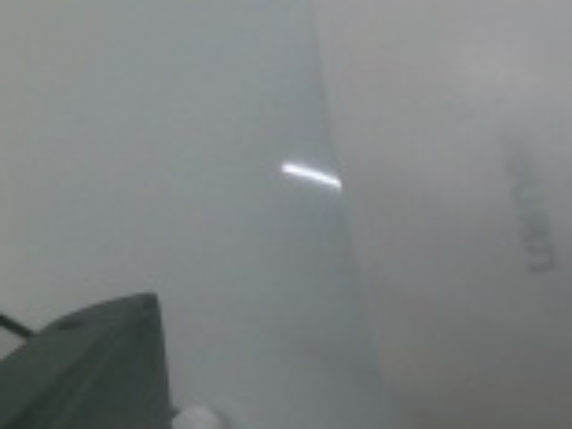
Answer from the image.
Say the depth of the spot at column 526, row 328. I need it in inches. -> 4.7 in
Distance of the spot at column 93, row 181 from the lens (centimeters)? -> 19.5 cm
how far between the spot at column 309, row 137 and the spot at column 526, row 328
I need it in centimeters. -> 6.7 cm
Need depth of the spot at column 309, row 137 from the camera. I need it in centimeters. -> 16.8 cm
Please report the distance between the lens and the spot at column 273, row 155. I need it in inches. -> 6.8 in
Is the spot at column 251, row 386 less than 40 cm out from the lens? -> Yes
